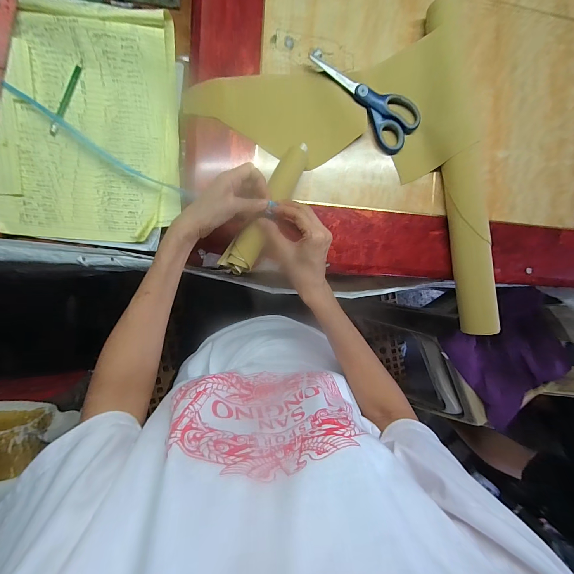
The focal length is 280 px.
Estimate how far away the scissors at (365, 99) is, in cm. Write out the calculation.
Edge pixels: (315, 52), (395, 155)
Physical size across the line of sight ≈ 19.8 cm
Size in the image = sqrt((395 - 315)^2 + (155 - 52)^2) = 130 px
Depth = focal length * physical size / size in the image = 280 * 19.8 / 130 = 42.6 cm
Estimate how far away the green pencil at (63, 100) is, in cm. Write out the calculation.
Edge pixels: (80, 64), (51, 135)
Physical size across the line of sight ≈ 11.1 cm
Size in the image = sqrt((80 - 51)^2 + (135 - 64)^2) = 77 px
Depth = focal length * physical size / size in the image = 280 * 11.1 / 77 = 40.4 cm
